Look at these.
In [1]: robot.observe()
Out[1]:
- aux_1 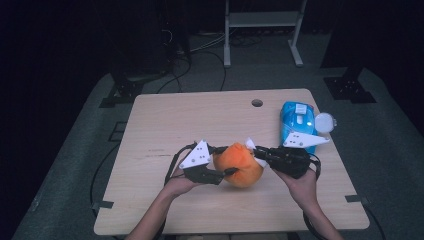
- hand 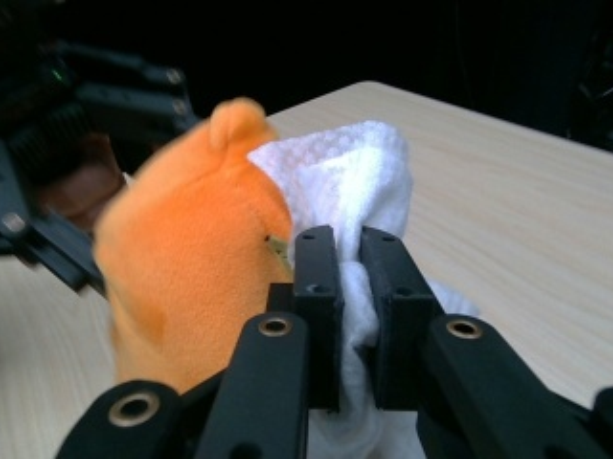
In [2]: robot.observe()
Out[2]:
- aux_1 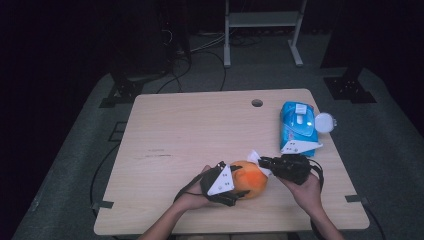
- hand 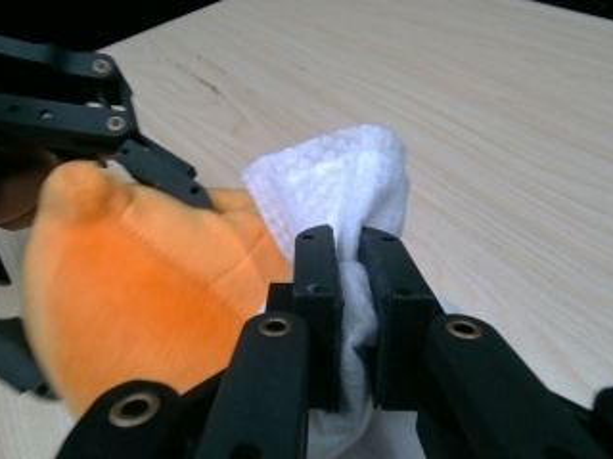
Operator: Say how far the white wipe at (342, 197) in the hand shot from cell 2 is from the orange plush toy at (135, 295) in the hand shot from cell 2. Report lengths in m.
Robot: Approx. 0.062 m.
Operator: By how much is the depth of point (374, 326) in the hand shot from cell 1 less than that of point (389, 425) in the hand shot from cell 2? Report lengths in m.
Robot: 0.103 m.
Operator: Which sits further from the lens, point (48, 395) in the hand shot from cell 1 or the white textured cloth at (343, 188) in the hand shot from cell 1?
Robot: Point (48, 395) in the hand shot from cell 1.
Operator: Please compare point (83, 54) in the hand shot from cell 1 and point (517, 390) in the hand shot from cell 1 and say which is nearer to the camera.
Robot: Point (517, 390) in the hand shot from cell 1.
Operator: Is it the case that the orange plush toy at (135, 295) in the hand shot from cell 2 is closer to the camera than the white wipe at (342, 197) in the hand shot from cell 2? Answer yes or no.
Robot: Yes.
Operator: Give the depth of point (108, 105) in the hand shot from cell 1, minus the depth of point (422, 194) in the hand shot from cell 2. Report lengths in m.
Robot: -0.108 m.
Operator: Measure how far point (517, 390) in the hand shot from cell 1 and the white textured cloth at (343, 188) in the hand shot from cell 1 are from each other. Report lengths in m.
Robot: Approx. 0.081 m.
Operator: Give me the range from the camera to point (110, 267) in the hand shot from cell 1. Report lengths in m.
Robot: Approx. 0.115 m.
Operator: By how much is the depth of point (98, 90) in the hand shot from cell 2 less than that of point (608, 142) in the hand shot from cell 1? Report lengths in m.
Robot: 1.514 m.
